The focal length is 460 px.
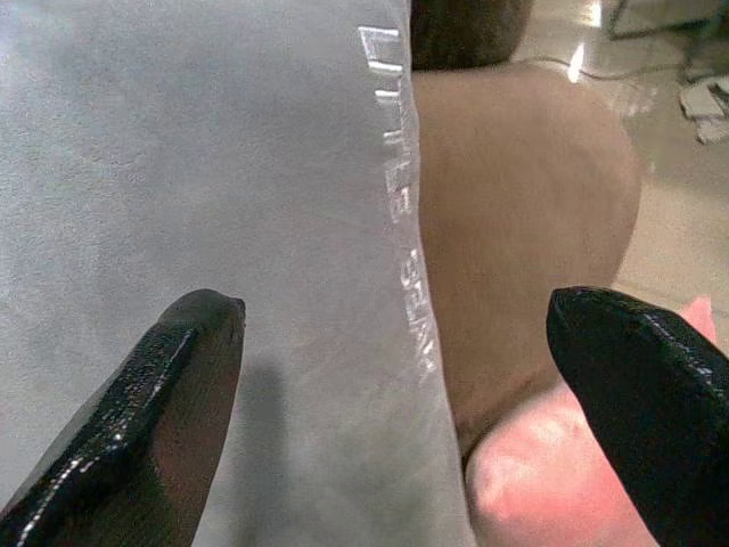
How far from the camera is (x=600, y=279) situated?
44.7 cm

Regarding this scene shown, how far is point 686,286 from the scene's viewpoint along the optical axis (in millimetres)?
892

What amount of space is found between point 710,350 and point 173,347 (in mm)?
81

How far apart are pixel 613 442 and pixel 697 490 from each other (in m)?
0.018

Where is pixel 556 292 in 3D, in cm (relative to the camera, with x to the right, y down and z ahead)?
(4.3, 0.5, 10.4)

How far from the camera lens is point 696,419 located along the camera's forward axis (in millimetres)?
64

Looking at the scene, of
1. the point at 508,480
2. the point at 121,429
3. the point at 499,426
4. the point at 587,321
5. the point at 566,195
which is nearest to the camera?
the point at 121,429

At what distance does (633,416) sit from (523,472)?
0.284 m

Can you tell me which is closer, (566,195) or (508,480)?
(508,480)

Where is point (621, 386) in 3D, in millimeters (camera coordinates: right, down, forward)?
(44, 20, 80)

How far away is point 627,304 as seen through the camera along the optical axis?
0.272ft

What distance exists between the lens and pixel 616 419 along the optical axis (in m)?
0.081

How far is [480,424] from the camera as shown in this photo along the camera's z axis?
1.206 ft

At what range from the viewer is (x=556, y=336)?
103 millimetres

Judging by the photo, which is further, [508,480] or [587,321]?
[508,480]

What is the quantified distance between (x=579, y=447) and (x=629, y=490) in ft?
1.015

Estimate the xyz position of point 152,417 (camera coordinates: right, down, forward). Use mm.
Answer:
(-28, 20, 62)

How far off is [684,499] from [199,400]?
7.3cm

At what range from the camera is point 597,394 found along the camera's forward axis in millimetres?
88

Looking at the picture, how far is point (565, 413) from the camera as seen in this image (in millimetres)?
377

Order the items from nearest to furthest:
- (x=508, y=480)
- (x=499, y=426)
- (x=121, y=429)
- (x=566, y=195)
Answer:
(x=121, y=429)
(x=508, y=480)
(x=499, y=426)
(x=566, y=195)

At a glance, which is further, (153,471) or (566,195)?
(566,195)

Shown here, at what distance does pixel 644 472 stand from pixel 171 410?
2.89 inches
